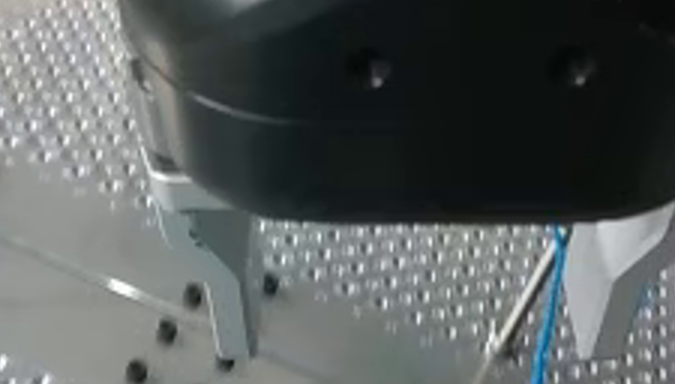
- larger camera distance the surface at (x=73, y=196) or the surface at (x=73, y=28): the surface at (x=73, y=28)
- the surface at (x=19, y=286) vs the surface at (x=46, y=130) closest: the surface at (x=19, y=286)
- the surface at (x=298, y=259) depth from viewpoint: 49.9 cm
